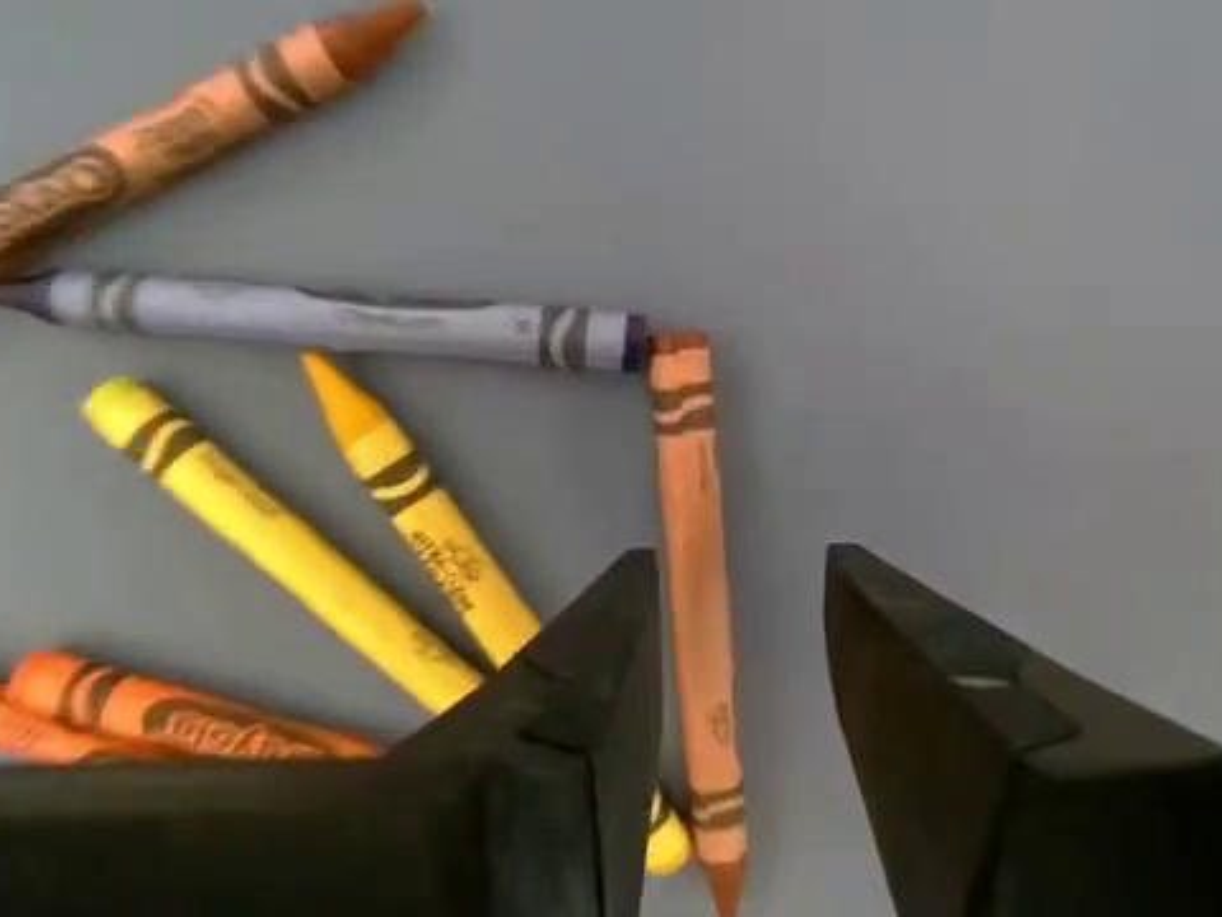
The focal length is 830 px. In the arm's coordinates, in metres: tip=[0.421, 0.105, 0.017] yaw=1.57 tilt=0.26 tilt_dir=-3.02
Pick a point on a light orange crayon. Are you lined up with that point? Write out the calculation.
Light orange crayon: at (688, 536)
Going straight down, the gripper lands at: (738, 592)
Offset right in the picture: about -0.007 m
Offset up in the picture: about 0.008 m
Picture right, in the arm's axes = (cos(yaw), sin(yaw)) = (cos(1.57), sin(1.57)) = (0.001, 1.000)
Picture up, in the arm's axes = (-sin(yaw), cos(yaw)) = (-1.000, 0.001)
Move = offset right * picture right + offset up * picture up = -0.007 * (0.001, 1.000) + 0.008 * (-1.000, 0.001) = (-0.008, -0.007) m
New position = tip + move = (0.421, 0.105) + (-0.008, -0.007) = (0.413, 0.098) m
Length of the move = sqrt((-0.008)^2 + (-0.007)^2) = 0.011 m
Lined up (within 0.02 m)? 0.011 < 0.02, so yes
